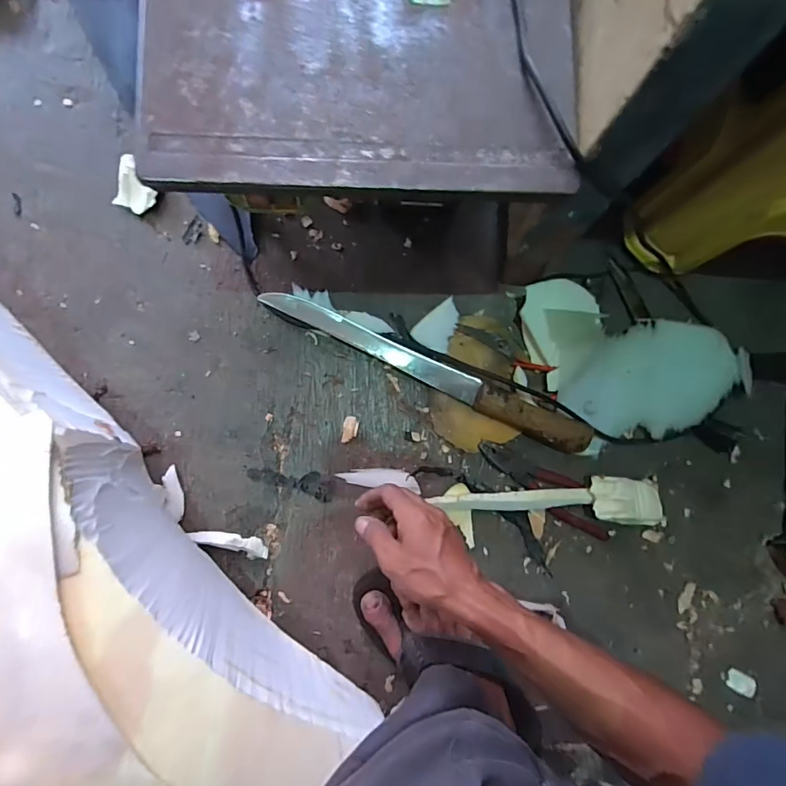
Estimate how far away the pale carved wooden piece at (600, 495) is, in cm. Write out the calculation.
Edges: (428, 499), (663, 517)
Physical size ≈ 28.8 cm
Size in pixels = √((663 - 428)² + (517 - 499)²) = 236 px
Focal length ≈ 450 px
Distance = focal length × physical size / size in pixels = 450 × 28.8 / 236 = 54.9 cm
